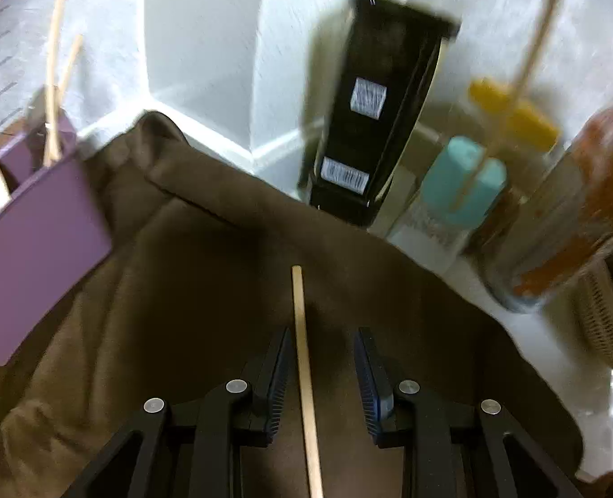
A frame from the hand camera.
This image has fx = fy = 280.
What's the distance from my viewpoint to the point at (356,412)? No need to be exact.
Approximately 151 millimetres.
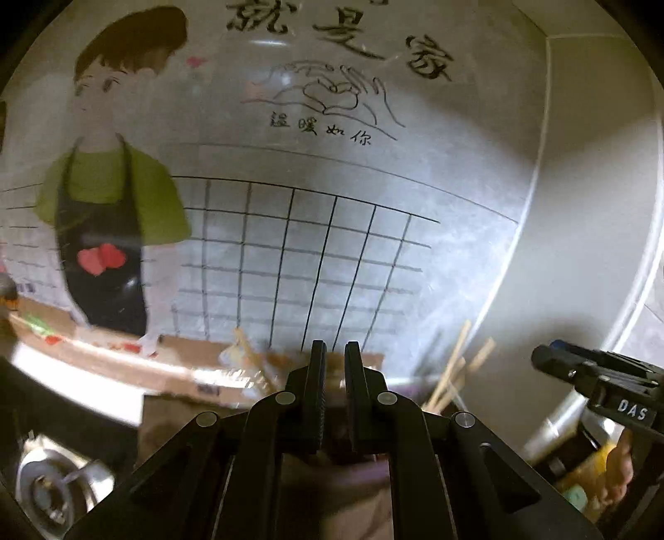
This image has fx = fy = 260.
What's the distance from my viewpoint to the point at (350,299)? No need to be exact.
Approximately 293 millimetres.
